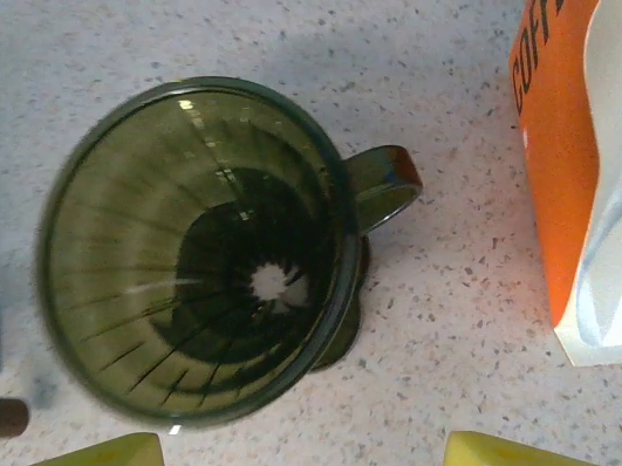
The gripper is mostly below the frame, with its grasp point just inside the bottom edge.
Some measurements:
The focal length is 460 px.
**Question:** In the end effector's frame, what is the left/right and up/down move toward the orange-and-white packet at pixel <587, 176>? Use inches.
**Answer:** Right: 2.9 inches / up: 1.8 inches.

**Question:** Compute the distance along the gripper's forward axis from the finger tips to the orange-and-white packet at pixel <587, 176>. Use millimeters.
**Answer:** Approximately 48 millimeters.

